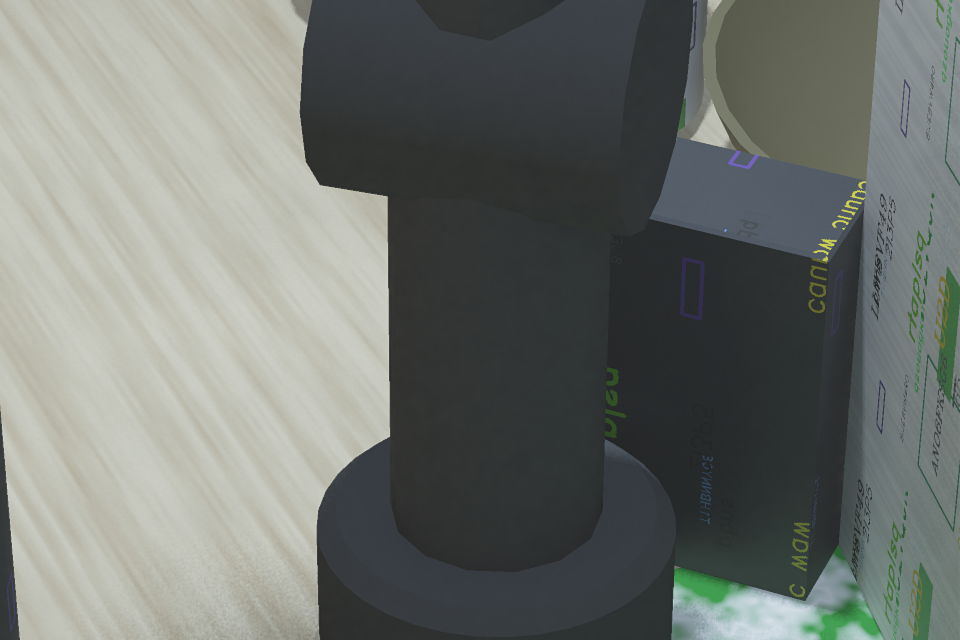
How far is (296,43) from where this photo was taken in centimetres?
97.5

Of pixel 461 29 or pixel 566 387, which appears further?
pixel 566 387

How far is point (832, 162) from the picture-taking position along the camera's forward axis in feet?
2.979

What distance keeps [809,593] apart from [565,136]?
0.158 metres

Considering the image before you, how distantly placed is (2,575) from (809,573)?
0.559 feet

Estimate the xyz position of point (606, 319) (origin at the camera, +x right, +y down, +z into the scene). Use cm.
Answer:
(2.4, 0.0, 72.0)

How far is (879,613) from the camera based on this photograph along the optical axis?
0.771 meters

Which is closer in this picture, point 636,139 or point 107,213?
point 636,139

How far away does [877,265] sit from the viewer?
0.742 meters

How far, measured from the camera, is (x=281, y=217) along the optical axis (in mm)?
906

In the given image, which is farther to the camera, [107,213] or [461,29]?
[107,213]

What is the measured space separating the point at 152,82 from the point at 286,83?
35mm

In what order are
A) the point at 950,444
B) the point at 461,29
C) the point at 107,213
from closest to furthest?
the point at 461,29 < the point at 950,444 < the point at 107,213

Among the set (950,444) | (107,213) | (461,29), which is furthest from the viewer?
(107,213)

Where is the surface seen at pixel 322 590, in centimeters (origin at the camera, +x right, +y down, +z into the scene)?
(-3.2, 5.5, 74.9)

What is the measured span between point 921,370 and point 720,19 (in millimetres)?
192

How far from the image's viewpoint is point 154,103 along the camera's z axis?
949 millimetres

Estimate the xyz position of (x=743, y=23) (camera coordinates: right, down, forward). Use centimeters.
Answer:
(6.4, -7.2, 90.3)

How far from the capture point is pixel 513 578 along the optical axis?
0.730m

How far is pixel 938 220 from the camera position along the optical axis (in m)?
0.700

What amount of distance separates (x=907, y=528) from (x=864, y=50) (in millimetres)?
218

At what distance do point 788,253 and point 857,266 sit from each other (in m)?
0.025

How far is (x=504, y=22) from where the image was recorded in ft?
2.171
